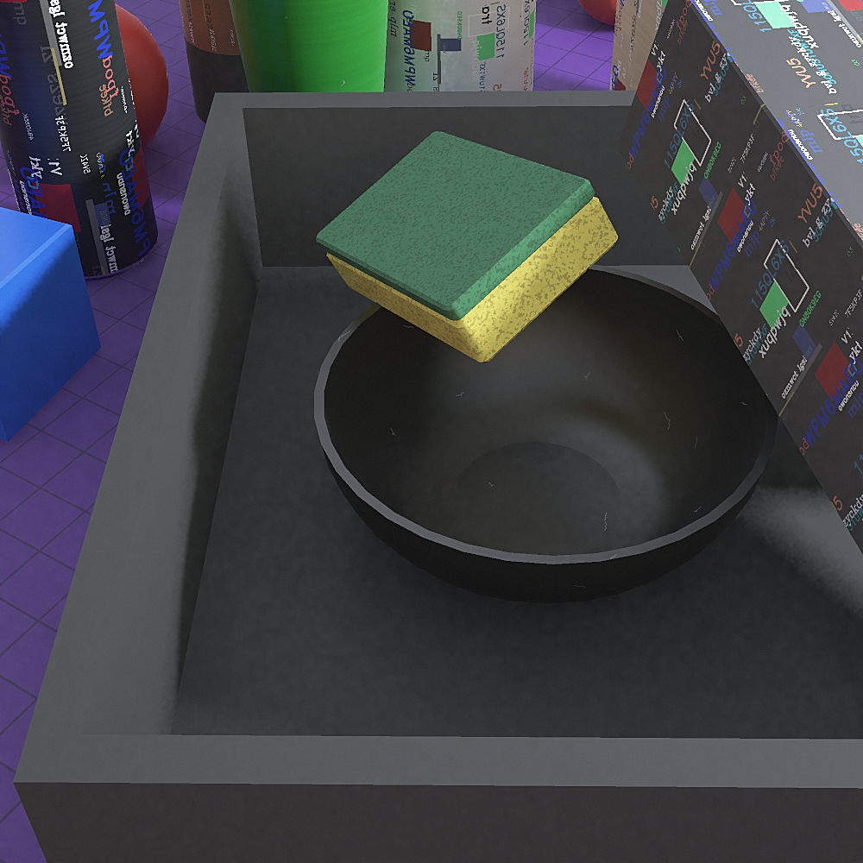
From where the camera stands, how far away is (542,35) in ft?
2.265

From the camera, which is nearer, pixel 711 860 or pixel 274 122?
pixel 711 860

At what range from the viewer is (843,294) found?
0.338 m

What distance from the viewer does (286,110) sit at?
0.485 meters

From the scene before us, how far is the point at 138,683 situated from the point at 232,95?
9.88 inches

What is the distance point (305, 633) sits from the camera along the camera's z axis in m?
0.391

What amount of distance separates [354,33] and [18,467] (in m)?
0.211

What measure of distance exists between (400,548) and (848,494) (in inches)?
4.89

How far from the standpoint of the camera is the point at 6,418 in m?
0.455

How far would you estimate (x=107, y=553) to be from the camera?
1.049 feet

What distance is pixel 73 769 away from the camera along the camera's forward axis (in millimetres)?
274

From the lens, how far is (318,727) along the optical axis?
367 millimetres

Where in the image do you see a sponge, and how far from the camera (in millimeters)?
(469, 241), 385 millimeters

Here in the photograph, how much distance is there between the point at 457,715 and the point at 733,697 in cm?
8.0

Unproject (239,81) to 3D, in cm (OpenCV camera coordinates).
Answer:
(-8.9, -16.2, 60.1)

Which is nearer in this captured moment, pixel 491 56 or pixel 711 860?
pixel 711 860

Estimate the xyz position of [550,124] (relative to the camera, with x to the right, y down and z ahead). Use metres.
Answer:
(0.045, -0.115, 0.487)

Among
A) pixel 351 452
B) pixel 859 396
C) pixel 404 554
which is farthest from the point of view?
pixel 351 452
